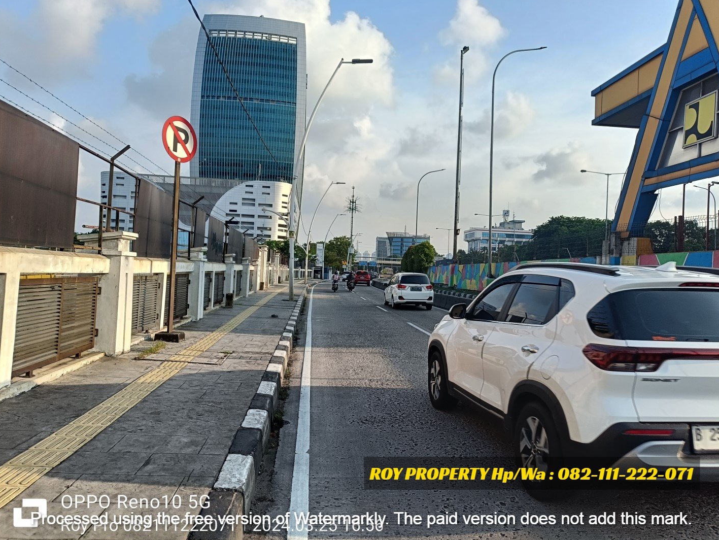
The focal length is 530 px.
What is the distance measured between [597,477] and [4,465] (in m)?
3.97

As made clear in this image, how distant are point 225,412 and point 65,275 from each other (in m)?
2.95

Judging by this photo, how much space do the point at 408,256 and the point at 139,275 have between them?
2386 inches

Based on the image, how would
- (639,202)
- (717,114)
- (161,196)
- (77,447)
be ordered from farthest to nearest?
(639,202) > (717,114) > (161,196) > (77,447)

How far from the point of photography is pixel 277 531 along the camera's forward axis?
3338 mm

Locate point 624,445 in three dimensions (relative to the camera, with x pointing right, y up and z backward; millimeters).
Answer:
(1546, -1023, -3102)

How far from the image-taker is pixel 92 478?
3584 millimetres

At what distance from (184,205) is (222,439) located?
10024 mm

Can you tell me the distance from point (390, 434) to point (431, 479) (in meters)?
1.10

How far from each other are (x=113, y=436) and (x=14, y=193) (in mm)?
2743

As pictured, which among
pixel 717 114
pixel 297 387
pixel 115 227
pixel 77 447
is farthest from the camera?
pixel 717 114

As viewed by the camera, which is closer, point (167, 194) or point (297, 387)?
point (297, 387)

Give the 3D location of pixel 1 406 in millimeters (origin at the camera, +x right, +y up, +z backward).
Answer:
(-3380, -1287, -5042)

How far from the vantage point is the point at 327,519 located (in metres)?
3.46

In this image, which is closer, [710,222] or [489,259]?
[710,222]

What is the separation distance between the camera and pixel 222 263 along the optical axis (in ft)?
59.6

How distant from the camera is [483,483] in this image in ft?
13.1

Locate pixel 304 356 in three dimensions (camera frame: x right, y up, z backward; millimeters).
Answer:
(-1039, -1617, -10011)

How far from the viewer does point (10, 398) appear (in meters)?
5.29

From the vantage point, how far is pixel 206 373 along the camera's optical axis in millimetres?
7218

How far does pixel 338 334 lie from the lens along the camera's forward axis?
1328cm

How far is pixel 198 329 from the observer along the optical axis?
12020mm

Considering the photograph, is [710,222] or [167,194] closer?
[167,194]
